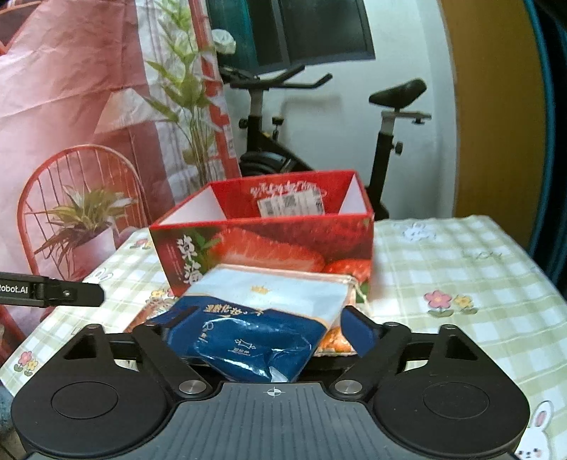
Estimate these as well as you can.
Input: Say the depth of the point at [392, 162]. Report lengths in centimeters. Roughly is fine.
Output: About 118 centimeters.
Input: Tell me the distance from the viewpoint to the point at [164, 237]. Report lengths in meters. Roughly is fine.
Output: 0.35 meters, roughly.
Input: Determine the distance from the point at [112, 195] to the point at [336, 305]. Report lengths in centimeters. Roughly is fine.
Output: It comes to 68 centimeters.
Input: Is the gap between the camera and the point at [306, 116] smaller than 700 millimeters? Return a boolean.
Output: False
